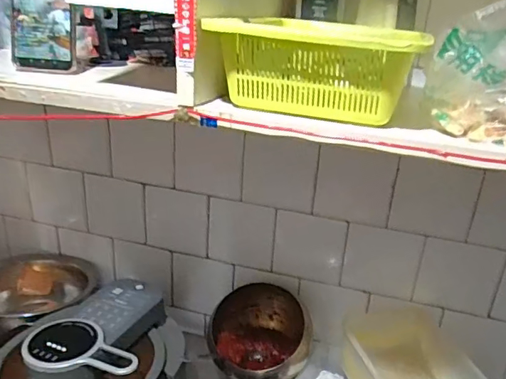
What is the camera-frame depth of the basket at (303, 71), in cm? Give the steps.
Edge pixels: (201, 19), (431, 46)
Physical span across the line of sight ≈ 29.1 cm
Span in the image = sqrt((431 - 201)^2 + (46 - 19)^2) = 232 px
Focal length ≈ 480 px
Distance from the camera = focal length * physical span / span in the image = 480 * 29.1 / 232 = 60.2 cm
